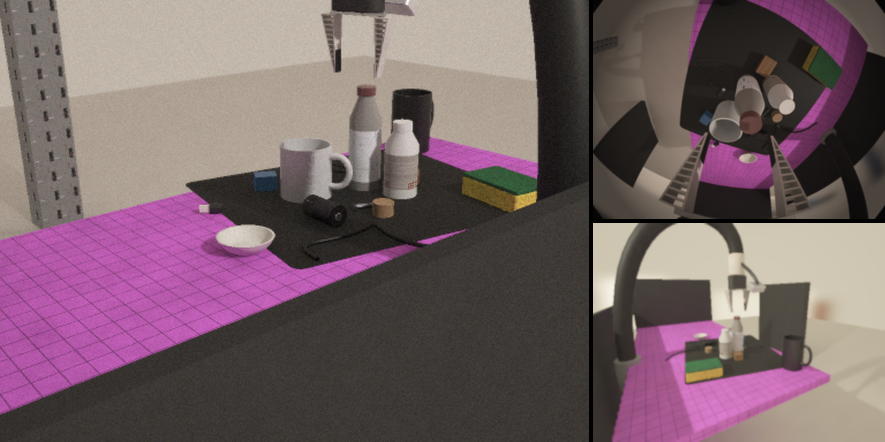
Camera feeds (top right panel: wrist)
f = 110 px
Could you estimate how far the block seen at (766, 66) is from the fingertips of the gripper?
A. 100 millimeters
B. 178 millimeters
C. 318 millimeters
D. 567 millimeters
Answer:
B. 178 millimeters
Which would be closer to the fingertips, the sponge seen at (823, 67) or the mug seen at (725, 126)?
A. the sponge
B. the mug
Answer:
B. the mug
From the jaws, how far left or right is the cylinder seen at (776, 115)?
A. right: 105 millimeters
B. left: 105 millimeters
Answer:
A. right: 105 millimeters
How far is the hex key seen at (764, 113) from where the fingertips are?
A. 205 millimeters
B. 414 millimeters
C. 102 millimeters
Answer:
A. 205 millimeters
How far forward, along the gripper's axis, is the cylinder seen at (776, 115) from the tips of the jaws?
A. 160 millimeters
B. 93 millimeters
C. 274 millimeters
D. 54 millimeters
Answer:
A. 160 millimeters
